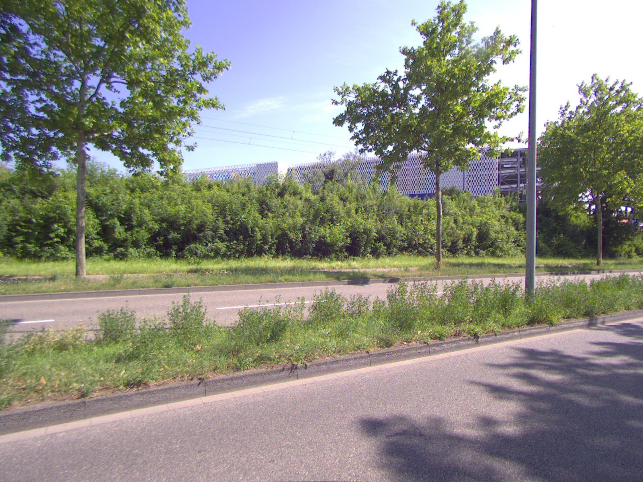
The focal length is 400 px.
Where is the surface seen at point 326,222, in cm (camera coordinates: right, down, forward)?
(37, -135, 3053)

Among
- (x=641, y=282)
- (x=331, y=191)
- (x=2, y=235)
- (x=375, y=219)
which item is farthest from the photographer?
(x=331, y=191)

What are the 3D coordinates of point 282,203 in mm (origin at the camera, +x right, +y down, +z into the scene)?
(-2963, -2740, 30040)

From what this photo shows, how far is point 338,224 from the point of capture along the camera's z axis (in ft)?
92.8

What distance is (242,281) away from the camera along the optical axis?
486 inches

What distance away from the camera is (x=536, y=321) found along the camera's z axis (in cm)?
674

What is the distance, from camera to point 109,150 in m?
15.3

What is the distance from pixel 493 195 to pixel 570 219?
14.5 m

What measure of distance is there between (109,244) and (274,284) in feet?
47.1

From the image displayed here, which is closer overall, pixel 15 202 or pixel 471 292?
pixel 471 292

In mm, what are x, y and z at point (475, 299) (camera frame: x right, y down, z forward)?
(2576, 946, 6592)

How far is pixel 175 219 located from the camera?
23966 mm

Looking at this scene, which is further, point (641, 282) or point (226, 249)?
point (226, 249)

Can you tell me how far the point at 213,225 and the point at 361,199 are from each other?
1585 cm

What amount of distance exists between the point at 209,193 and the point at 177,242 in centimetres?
641

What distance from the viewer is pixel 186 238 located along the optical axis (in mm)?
24412

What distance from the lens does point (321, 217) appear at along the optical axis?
91.8 feet

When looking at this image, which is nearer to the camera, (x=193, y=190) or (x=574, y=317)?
(x=574, y=317)

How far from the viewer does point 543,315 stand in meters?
6.97

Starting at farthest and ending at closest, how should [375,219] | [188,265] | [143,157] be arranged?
[375,219], [188,265], [143,157]

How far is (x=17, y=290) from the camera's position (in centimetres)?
970

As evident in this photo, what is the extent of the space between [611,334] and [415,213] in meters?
31.2

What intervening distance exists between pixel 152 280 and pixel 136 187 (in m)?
18.1
